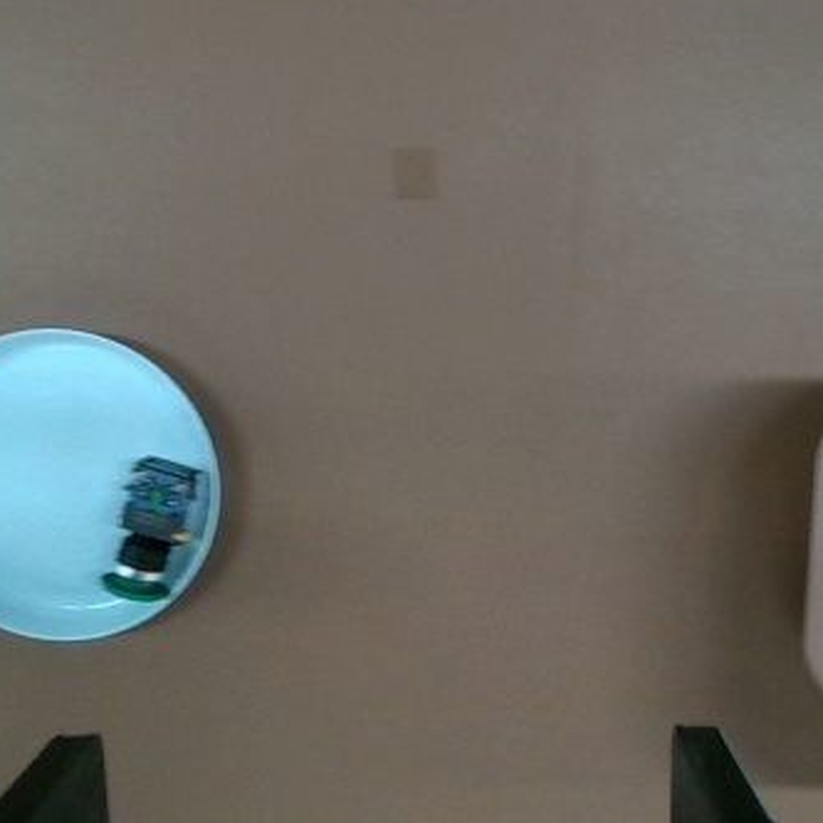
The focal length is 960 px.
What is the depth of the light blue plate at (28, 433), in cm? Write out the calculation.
Real size ≈ 18.4 cm
Edges: (59, 329), (59, 638)
Size in pixels = 638 - 329 = 309 px
Distance from the camera = focal length · real size / size in pixels = 960 · 18.4 / 309 = 57.2 cm
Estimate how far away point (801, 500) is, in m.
0.580
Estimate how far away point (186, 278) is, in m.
0.562
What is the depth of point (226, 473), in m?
0.575
